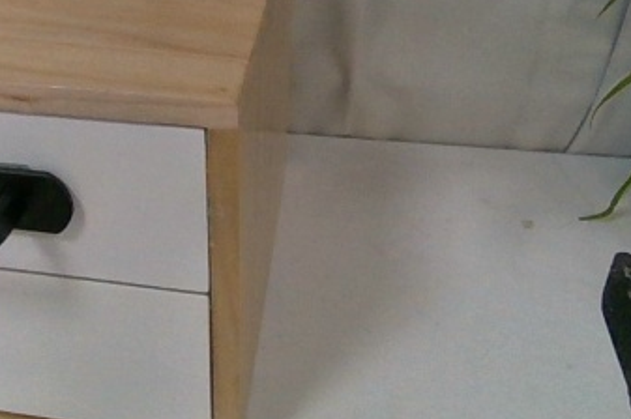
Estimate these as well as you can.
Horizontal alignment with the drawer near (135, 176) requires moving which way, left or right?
Left
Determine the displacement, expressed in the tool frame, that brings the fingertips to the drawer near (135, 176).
Left 1.6 in, down 3.6 in and forward 5.9 in
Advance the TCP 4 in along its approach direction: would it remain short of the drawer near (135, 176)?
Yes
